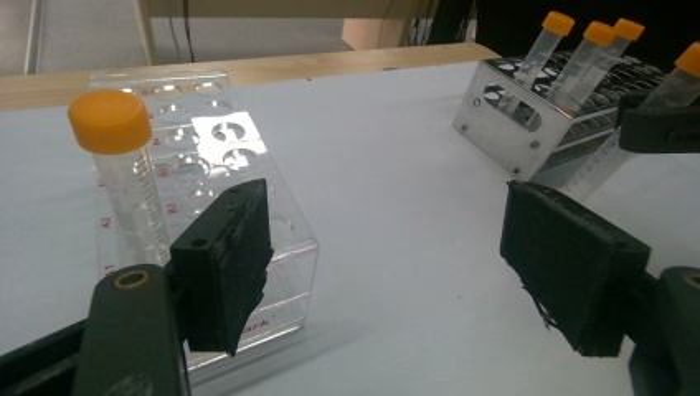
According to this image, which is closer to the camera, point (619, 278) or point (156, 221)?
point (619, 278)

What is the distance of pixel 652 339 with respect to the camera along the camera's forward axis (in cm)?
6.2

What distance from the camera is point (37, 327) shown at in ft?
0.570

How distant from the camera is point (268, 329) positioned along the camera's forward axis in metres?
0.181

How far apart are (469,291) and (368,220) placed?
84mm

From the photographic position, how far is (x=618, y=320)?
0.232 ft

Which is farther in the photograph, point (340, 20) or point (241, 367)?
point (340, 20)

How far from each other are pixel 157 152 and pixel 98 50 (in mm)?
1997

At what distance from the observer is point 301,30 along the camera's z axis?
229.9 centimetres

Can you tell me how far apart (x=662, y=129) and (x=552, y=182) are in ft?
0.539

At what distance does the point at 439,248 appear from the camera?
255 millimetres

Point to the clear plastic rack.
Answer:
(240, 155)

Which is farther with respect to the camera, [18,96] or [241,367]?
[18,96]

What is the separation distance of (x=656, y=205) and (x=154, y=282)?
0.433 meters

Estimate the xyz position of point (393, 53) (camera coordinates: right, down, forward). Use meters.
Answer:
(0.068, -0.222, 0.549)

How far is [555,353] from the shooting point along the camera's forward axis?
212 millimetres

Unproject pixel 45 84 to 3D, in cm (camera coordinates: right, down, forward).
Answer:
(-29.4, -10.9, 34.4)

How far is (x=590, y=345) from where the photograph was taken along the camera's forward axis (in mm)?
73
